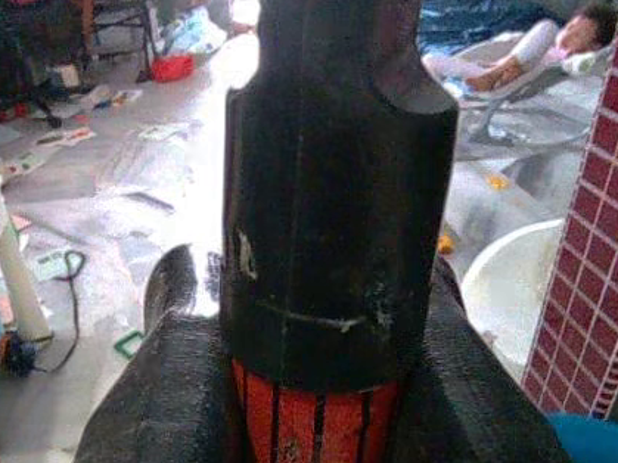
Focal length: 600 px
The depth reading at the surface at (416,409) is 6.6 cm.
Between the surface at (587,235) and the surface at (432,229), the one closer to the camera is the surface at (432,229).
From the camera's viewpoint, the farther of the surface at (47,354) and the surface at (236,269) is the surface at (47,354).
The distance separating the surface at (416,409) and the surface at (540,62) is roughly 218.4 cm.
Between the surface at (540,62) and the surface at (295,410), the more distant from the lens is the surface at (540,62).
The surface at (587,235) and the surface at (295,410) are 86.8 cm apart.
